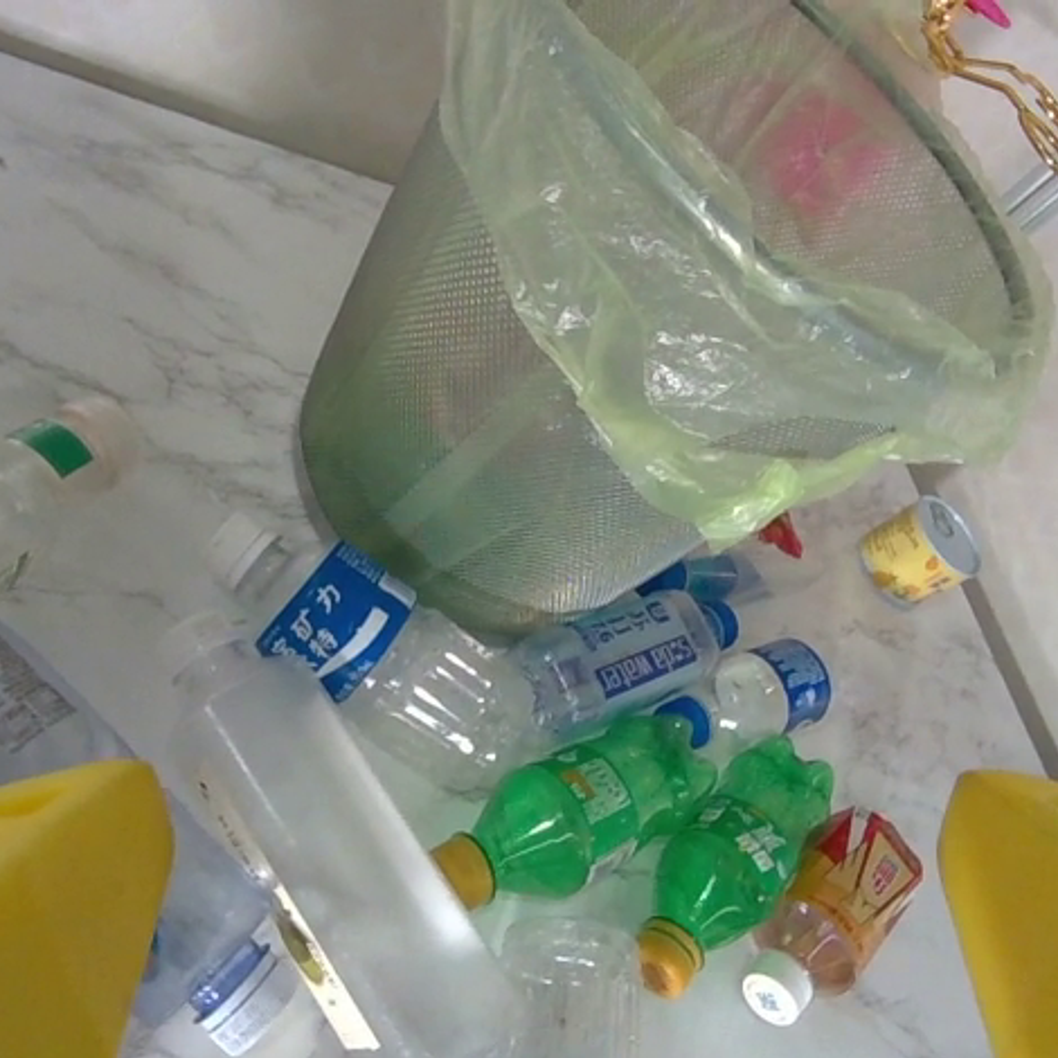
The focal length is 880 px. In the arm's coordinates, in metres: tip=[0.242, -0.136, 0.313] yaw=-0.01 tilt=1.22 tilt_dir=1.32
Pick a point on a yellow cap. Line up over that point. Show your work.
Yellow cap: pixel (671, 957)
Going straight down, the gripper lands at: (81, 1054)
Offset right in the picture ~ 0.231 m
Offset up in the picture ~ 0.051 m
Picture right, in the arm's axes = (cos(yaw), sin(yaw)) = (cos(-0.01), sin(-0.01)) = (1.000, -0.010)
Picture up, in the arm's axes = (-sin(yaw), cos(yaw)) = (0.010, 1.000)
Move = offset right * picture right + offset up * picture up = 0.231 * (1.000, -0.010) + 0.051 * (0.010, 1.000) = (0.232, 0.049) m
New position = tip + move = (0.242, -0.136) + (0.232, 0.049) = (0.474, -0.087) m
Length of the move = sqrt(0.232**2 + 0.049**2) = 0.237 m
Lined up already (within 0.02 m)? 0.237 >= 0.02, so no
